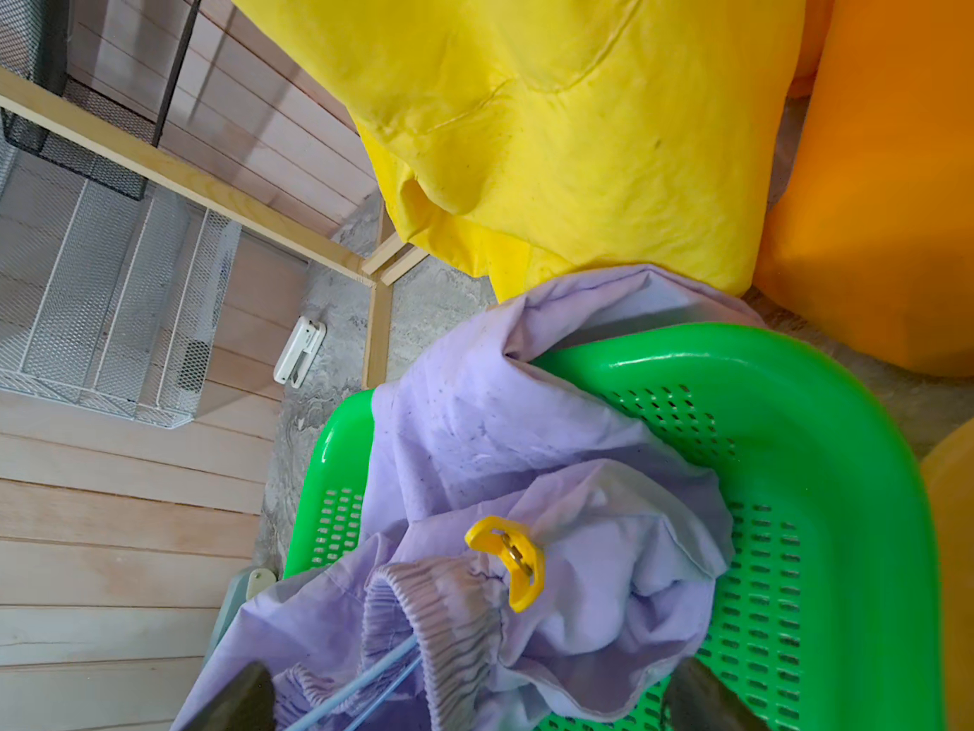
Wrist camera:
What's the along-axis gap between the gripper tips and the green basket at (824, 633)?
78 mm

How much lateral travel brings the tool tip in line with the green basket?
Right 145 mm

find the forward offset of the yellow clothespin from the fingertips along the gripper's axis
80 mm

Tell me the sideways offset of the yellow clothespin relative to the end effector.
Right 8 mm

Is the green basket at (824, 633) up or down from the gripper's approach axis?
Down

